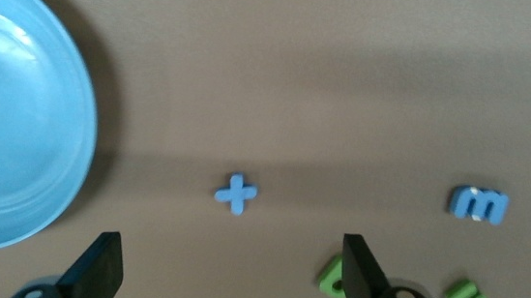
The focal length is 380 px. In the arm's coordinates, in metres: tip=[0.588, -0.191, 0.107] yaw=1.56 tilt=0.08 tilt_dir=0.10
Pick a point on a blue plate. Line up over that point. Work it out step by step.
Blue plate: at (18, 104)
Where the gripper would land: (239, 175)
Error right in the picture ≈ -0.153 m
Error up in the picture ≈ 0.055 m
Picture right, in the arm's axes = (cos(yaw), sin(yaw)) = (cos(1.56), sin(1.56)) = (0.011, 1.000)
Picture up, in the arm's axes = (-sin(yaw), cos(yaw)) = (-1.000, 0.011)
Move = error right * picture right + error up * picture up = -0.153 * (0.011, 1.000) + 0.055 * (-1.000, 0.011) = (-0.057, -0.152) m
New position = tip + move = (0.588, -0.191) + (-0.057, -0.152) = (0.531, -0.343) m
Length of the move = sqrt((-0.057)^2 + (-0.152)^2) = 0.162 m
Already lined up (within 0.02 m)? 0.162 >= 0.02, so no
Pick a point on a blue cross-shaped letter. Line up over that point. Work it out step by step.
Blue cross-shaped letter: at (238, 192)
Where the gripper would land: (239, 175)
Error right in the picture ≈ -0.002 m
Error up in the picture ≈ -0.012 m
Picture right, in the arm's axes = (cos(yaw), sin(yaw)) = (cos(1.56), sin(1.56)) = (0.011, 1.000)
Picture up, in the arm's axes = (-sin(yaw), cos(yaw)) = (-1.000, 0.011)
Move = error right * picture right + error up * picture up = -0.002 * (0.011, 1.000) + (-0.012) * (-1.000, 0.011) = (0.012, -0.002) m
New position = tip + move = (0.588, -0.191) + (0.012, -0.002) = (0.600, -0.193) m
Length of the move = sqrt(0.012^2 + (-0.002)^2) = 0.012 m
Already lined up (within 0.02 m)? 0.012 < 0.02, so yes
